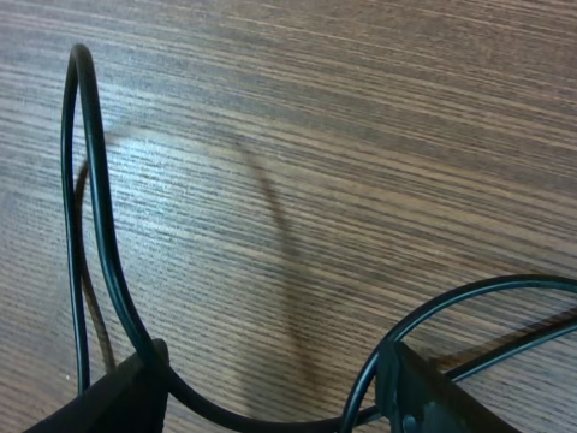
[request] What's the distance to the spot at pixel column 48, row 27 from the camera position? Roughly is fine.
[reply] ~15 centimetres
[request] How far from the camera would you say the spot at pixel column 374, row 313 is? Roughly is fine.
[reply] ~12 centimetres
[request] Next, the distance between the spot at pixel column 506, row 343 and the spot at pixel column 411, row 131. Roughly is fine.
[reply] ~7 centimetres
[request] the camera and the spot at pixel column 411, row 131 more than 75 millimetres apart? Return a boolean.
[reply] true
